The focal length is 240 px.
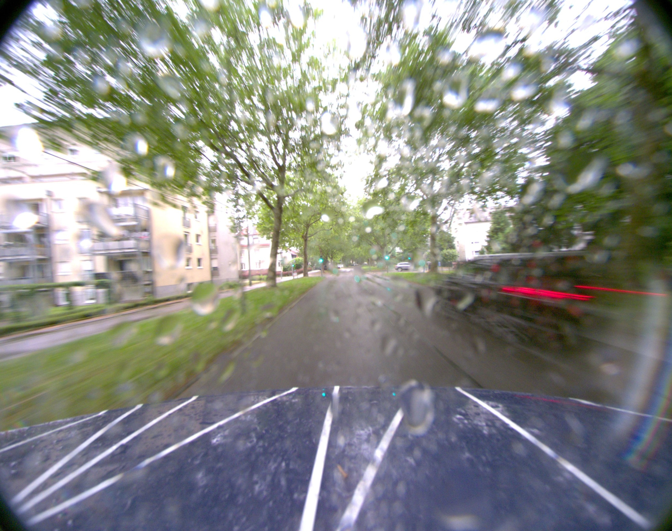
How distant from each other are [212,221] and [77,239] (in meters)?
11.7

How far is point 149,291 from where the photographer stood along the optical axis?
21.5 metres

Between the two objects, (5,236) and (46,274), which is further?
(46,274)

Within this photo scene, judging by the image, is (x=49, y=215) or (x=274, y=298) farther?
(x=49, y=215)

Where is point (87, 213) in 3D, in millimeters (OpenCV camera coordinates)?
(-20134, -4370, 19016)

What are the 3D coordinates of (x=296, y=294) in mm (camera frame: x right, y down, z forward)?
(-2309, 1476, 13220)

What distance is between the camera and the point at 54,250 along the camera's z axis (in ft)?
67.5

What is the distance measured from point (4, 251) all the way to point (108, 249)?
342 inches

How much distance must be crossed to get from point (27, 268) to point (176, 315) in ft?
81.6

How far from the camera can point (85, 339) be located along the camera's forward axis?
20.6 feet

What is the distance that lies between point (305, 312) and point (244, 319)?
2393 millimetres

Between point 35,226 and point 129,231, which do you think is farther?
point 129,231

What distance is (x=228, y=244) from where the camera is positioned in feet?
102

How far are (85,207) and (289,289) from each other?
20.8 meters

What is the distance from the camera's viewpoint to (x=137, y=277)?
62.7 ft

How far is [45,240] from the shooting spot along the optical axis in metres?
23.1

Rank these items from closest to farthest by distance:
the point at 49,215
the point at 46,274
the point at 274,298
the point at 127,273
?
the point at 274,298 < the point at 127,273 < the point at 49,215 < the point at 46,274

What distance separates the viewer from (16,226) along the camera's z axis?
19231mm

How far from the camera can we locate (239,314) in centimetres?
794

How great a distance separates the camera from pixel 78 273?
20574 millimetres

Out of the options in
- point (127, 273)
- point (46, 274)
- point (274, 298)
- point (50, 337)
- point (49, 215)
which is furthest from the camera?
point (46, 274)

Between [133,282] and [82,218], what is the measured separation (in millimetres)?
7978

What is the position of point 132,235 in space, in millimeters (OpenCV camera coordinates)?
(-18054, -2922, 20806)
